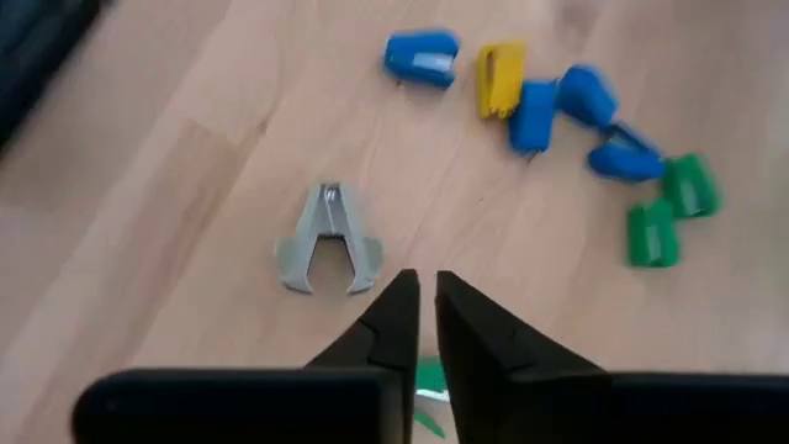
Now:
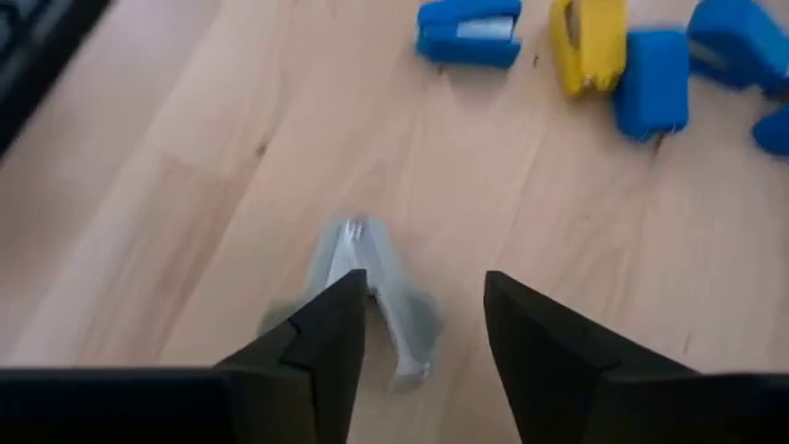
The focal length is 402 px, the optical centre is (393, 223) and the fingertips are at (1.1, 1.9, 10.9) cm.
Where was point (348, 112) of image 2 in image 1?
[329, 106]
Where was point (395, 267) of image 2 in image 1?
[356, 220]
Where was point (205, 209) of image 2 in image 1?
[219, 166]
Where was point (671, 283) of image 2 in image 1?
[522, 247]
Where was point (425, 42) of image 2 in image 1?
[390, 63]
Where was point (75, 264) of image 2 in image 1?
[116, 199]
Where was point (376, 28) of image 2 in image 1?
[355, 42]
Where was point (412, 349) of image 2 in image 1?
[364, 274]
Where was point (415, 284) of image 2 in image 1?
[369, 233]
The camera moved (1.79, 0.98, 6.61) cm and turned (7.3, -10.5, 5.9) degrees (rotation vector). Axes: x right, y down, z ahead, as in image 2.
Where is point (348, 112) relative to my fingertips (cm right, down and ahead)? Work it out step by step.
Match in image 1: (329, 106)
Lens distortion: small
Corrected for the turn = (329, 106) rotated by (-7.3, 10.5, -5.9) degrees = (395, 164)
Disparity in y = 164 - 112 = 52 px
Pixels from centre = 164 - 223 = -59 px
Depth = (focal length × move down - pixels from centre × move ahead) / disparity = (402 × 0.98 - (-59) × 6.61) / 52 = (393.96 - (-389.99)) / 52 = 783.95 / 52 = 15.1 cm
Right of the camera = (x - centre x) × depth / focal length = (348 - 393) × 15.1 / 402 = -1.7 cm
Down from the camera = (y - centre y) × depth / focal length = (112 - 223) × 15.1 / 402 = -4.2 cm
From the fingertips = (right, down, depth) - fingertips = (-1.7, -4.2, 15.1) - (1.1, 1.9, 10.9) = (-2.8, -6.1, 4.2) cm
Would closing now pinch that exact spot? no
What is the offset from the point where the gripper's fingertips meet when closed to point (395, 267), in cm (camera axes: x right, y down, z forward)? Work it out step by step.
Match in image 1: (356, 220)
Lens distortion: small
Corrected for the turn = (356, 220) rotated by (-7.3, 10.5, -5.9) degrees = (432, 272)
Disparity in x = 432 - 395 = 37 px
Pixels from centre = 432 - 393 = 39 px
Depth = (focal length × move right - pixels from centre × move ahead) / disparity = (402 × 1.79 - 39 × 6.61) / 37 = (719.58 - 257.79) / 37 = 461.79 / 37 = 12.5 cm
Right of the camera = (x - centre x) × depth / focal length = (395 - 393) × 12.5 / 402 = 0.1 cm
Down from the camera = (y - centre y) × depth / focal length = (267 - 223) × 12.5 / 402 = 1.4 cm
From the fingertips = (right, down, depth) - fingertips = (0.1, 1.4, 12.5) - (1.1, 1.9, 10.9) = (-1.0, -0.5, 1.6) cm
Would closing now pinch that exact spot? no
